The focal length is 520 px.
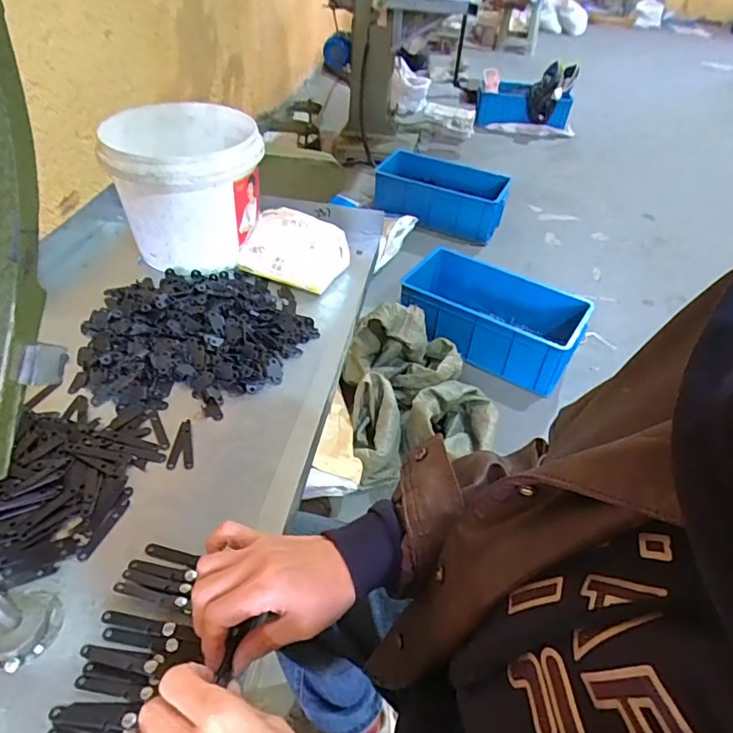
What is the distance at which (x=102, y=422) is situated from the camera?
48.5cm

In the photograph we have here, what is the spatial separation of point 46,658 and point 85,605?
36 millimetres

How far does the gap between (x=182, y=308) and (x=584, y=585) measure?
0.499 meters

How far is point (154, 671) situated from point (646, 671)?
11.62 inches

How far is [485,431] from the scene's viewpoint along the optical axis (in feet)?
4.581

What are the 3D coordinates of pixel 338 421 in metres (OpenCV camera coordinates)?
(-0.077, 0.150, 1.410)

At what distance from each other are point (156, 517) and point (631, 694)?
0.353m

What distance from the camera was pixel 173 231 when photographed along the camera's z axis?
24.59 inches

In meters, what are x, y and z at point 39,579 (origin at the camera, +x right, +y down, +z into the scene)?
(-0.238, 0.155, 0.377)

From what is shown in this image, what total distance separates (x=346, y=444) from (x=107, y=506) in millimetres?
956

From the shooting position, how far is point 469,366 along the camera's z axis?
1.691 metres

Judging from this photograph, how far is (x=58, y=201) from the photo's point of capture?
1.700 m

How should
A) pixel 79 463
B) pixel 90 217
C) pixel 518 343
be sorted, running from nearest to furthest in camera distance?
pixel 79 463 → pixel 90 217 → pixel 518 343

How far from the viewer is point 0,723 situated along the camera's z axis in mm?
314

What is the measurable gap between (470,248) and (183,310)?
199.6 cm

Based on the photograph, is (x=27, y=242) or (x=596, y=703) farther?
(x=27, y=242)

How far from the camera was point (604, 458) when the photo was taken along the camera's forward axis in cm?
22.3

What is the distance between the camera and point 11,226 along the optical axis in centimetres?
24.2

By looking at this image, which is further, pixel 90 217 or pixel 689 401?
pixel 90 217

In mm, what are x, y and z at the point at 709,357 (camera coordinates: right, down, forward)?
(130, -3, 196)

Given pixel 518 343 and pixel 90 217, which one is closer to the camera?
pixel 90 217

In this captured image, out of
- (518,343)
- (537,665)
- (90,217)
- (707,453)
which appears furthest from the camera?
(518,343)

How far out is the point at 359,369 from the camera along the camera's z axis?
1519 millimetres
